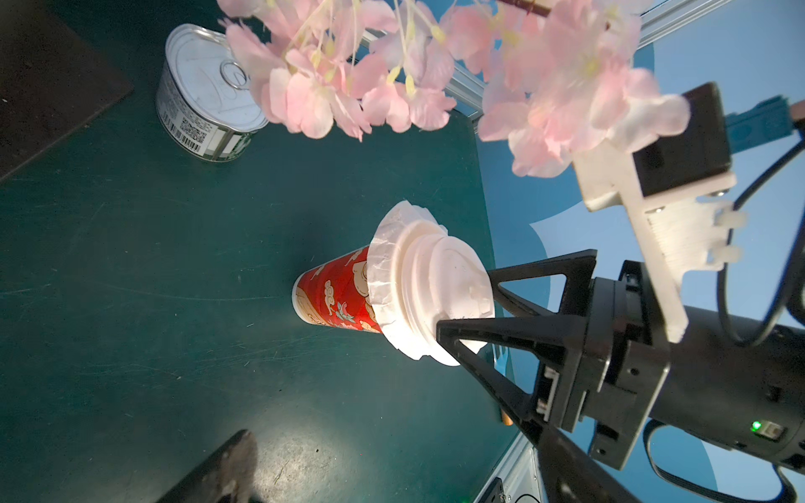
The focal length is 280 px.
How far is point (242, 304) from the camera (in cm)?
27.1
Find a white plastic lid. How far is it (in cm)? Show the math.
Position in the image: (429, 280)
Edge pixels: (384, 335), (462, 241)
Size in the image = sqrt((462 - 384)^2 + (335 - 241)^2) = 122 px
True size ≈ 8.3 cm
Depth = focal length * true size / size in the image = 280 * 8.3 / 122 = 19.0 cm
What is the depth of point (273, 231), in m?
0.298
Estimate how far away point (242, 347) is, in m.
0.267
